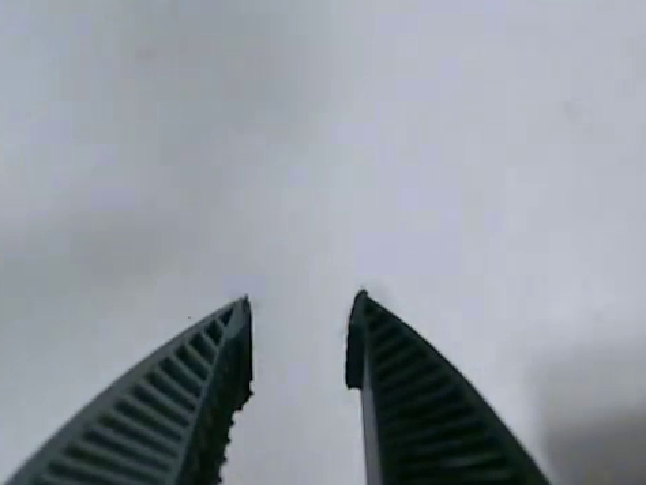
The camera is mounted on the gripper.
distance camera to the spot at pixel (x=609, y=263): 21.7 centimetres
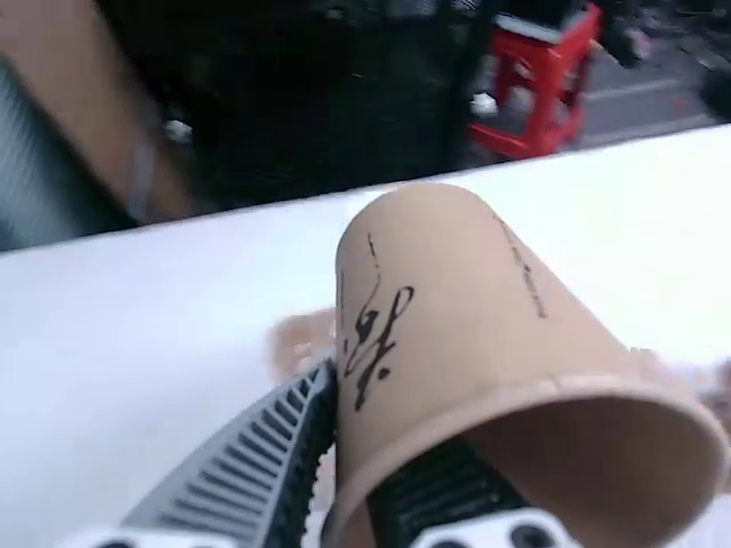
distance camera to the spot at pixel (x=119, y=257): 52.4 centimetres
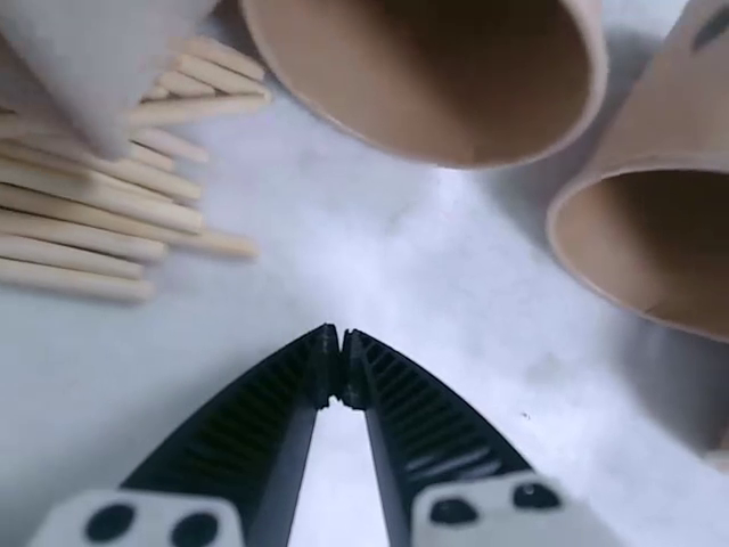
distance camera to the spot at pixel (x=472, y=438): 9.3 centimetres
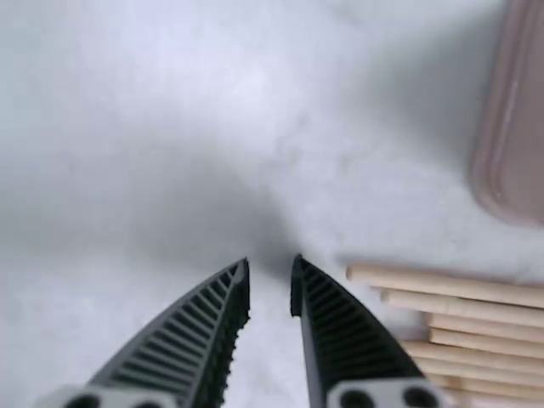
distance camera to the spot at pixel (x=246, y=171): 12.6 centimetres
